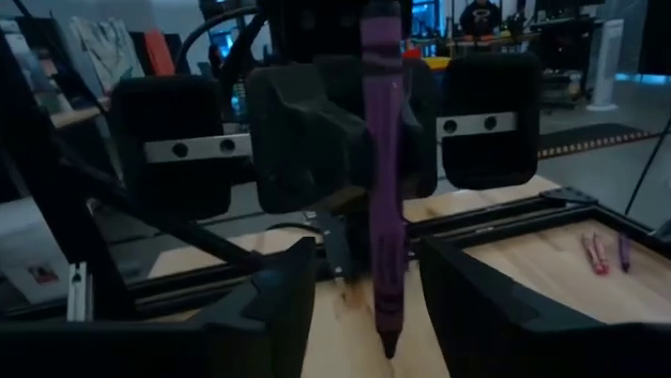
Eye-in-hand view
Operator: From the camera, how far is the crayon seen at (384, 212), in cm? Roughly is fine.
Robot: 9 centimetres
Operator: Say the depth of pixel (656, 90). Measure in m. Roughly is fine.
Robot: 3.86 metres
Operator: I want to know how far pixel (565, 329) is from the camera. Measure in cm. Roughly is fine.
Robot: 5 centimetres
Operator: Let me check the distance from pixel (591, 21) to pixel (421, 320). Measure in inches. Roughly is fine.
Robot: 179 inches
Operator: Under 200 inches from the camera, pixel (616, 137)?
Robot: Yes
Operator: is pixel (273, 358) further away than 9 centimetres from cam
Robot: No
